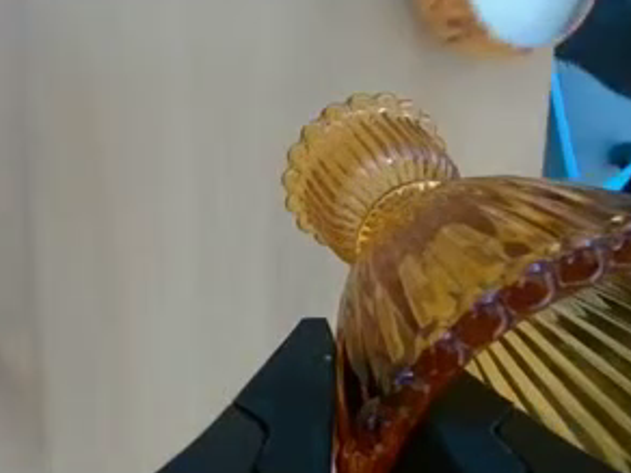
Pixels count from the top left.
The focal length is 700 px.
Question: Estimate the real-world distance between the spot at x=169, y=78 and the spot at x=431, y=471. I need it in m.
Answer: around 0.172 metres

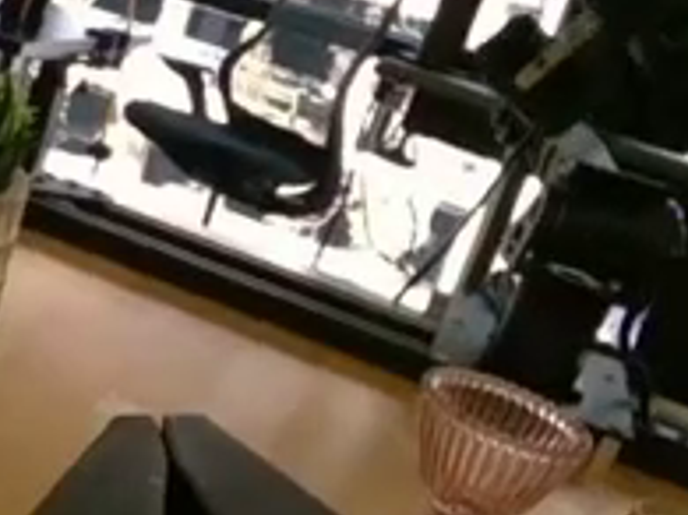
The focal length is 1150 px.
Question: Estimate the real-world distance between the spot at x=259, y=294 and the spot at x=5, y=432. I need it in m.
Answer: around 0.315 metres

